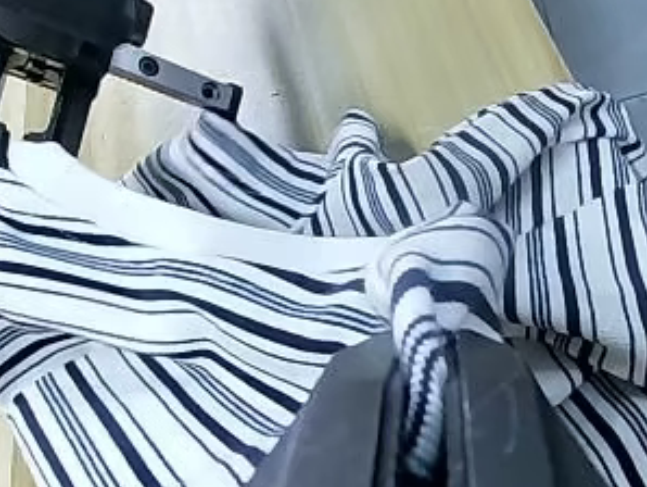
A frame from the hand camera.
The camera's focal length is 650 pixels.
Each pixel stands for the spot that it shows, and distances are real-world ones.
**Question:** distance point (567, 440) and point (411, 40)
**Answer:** 258 mm

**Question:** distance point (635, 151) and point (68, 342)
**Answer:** 189 mm

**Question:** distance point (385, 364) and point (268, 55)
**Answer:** 267 mm

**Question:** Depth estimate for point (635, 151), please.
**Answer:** 211 mm

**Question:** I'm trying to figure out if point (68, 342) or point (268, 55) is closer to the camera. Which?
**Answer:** point (68, 342)

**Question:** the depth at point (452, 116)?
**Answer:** 262 mm

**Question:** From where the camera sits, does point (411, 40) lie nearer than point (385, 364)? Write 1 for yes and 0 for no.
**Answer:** 0

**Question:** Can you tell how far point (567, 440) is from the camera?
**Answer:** 64 mm

